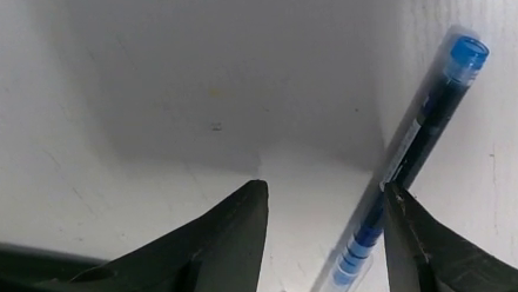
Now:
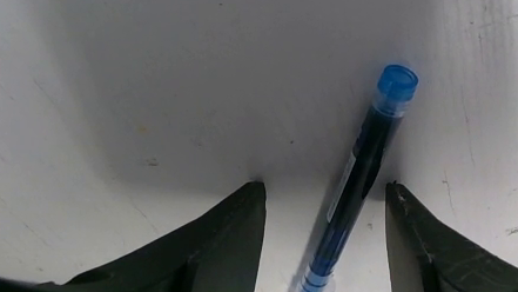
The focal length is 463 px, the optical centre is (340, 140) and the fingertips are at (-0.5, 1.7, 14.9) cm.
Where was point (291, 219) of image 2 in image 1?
[340, 189]
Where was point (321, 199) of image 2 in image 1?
[373, 170]
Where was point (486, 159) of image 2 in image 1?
out of view
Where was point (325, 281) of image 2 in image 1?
[368, 253]
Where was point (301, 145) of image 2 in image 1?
[364, 114]
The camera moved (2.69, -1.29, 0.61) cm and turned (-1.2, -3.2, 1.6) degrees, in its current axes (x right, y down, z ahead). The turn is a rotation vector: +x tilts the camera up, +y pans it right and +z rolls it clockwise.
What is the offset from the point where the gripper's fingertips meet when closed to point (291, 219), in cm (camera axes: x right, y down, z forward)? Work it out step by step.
Same point in image 1: (340, 189)
Lens distortion: small
With the camera's turn undone = (340, 189) rotated by (1.2, 3.2, -1.6) degrees = (367, 179)
Parallax in x = 367 - 291 = 76 px
Pixels from centre = 367 - 340 = 27 px
Depth = (focal length × move right - pixels from centre × move ahead) / parallax = (463 × 2.69 - 27 × 0.61) / 76 = (1245.47 - 16.47) / 76 = 1229 / 76 = 16.2 cm
Right of the camera = (x - centre x) × depth / focal length = (291 - 340) × 16.2 / 463 = -1.7 cm
Down from the camera = (y - centre y) × depth / focal length = (219 - 140) × 16.2 / 463 = 2.8 cm
Offset = (right, down, depth) - fingertips = (-1.7, 2.8, 16.2) - (-0.5, 1.7, 14.9) = (-1.2, 1.1, 1.3) cm
Is that point where the fingertips would close? maybe
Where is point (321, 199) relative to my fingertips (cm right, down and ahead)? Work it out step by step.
Same point in image 1: (373, 170)
Lens distortion: small
With the camera's turn undone = (373, 170) rotated by (1.2, 3.2, -1.6) degrees = (400, 159)
Parallax in x = 400 - 321 = 79 px
Pixels from centre = 400 - 340 = 60 px
Depth = (focal length × move right - pixels from centre × move ahead) / parallax = (463 × 2.69 - 60 × 0.61) / 79 = (1245.47 - 36.6) / 79 = 1208.87 / 79 = 15.3 cm
Right of the camera = (x - centre x) × depth / focal length = (321 - 340) × 15.3 / 463 = -0.6 cm
Down from the camera = (y - centre y) × depth / focal length = (199 - 140) × 15.3 / 463 = 1.9 cm
Offset = (right, down, depth) - fingertips = (-0.6, 1.9, 15.3) - (-0.5, 1.7, 14.9) = (-0.1, 0.2, 0.4) cm
Is that point where the fingertips would close? yes
